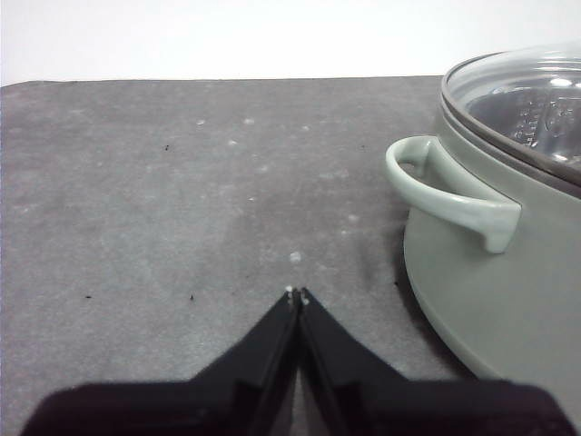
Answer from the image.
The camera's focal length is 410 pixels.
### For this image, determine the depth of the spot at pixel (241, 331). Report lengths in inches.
10.5

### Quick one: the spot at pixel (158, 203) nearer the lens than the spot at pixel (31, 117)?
yes

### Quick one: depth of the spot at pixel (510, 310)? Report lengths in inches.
7.2

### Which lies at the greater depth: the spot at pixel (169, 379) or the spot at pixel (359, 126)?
spot at pixel (359, 126)

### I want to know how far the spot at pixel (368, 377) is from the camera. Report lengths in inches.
3.1

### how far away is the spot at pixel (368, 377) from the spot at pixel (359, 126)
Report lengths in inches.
19.8

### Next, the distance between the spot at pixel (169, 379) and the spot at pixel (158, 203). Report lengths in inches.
7.8

